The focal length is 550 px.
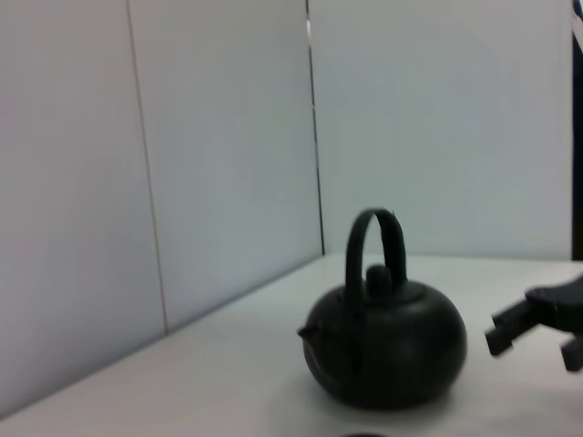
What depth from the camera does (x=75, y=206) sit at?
569 mm

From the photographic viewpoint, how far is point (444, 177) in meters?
0.892

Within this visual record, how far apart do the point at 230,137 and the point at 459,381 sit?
449mm

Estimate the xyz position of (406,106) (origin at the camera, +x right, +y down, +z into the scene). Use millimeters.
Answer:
(195, -183, 896)

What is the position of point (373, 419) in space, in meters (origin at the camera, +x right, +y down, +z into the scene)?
(0.068, 0.154, 0.432)

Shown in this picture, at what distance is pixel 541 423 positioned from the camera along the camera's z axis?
1.329 ft

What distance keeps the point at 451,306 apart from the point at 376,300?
2.53 inches

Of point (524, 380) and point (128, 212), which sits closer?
point (524, 380)

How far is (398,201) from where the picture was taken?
0.936m

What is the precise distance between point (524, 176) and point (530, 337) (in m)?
0.352

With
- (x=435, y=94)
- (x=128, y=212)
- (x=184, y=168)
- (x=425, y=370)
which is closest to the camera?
(x=425, y=370)

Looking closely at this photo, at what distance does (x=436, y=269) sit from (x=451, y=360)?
43.0 cm

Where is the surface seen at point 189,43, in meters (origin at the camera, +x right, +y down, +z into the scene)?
(-0.121, -0.223, 0.701)

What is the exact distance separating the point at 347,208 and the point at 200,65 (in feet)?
1.264

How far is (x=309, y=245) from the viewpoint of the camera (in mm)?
970

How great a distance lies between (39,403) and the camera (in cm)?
51.6

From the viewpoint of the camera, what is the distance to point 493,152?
85.0cm

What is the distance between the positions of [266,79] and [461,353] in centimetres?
54.7

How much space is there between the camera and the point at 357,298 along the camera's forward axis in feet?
1.390

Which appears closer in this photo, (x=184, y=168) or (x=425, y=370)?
(x=425, y=370)

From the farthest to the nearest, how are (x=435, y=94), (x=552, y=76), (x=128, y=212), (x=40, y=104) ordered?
(x=435, y=94)
(x=552, y=76)
(x=128, y=212)
(x=40, y=104)

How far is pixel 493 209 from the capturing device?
869mm

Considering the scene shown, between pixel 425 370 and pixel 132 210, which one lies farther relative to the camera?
pixel 132 210
